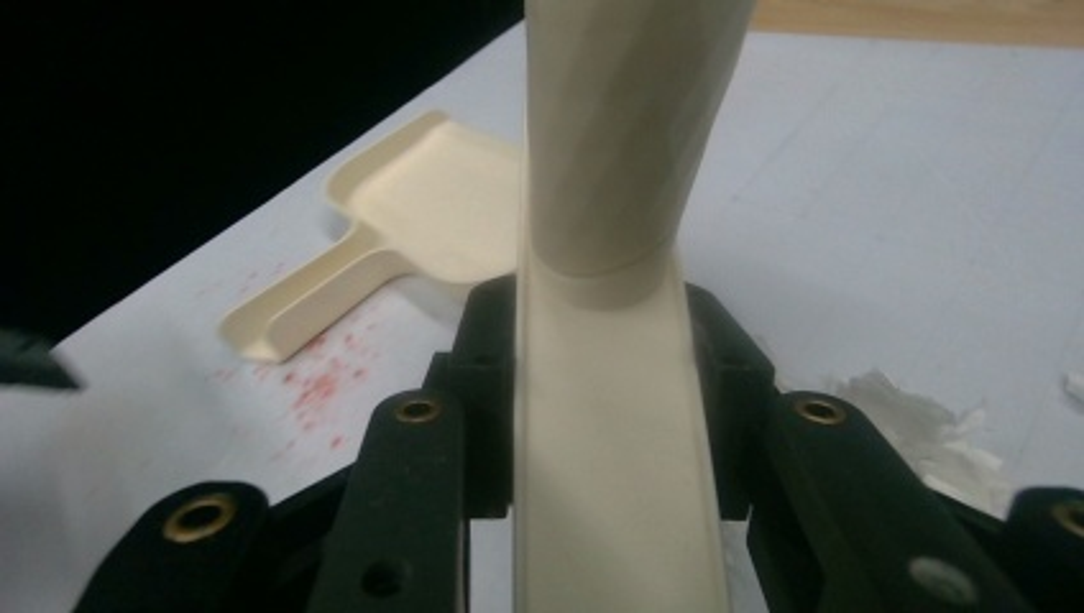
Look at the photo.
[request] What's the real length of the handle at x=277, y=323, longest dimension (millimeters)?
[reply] ~86 millimeters
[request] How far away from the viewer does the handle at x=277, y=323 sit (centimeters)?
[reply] ~24.4 centimeters
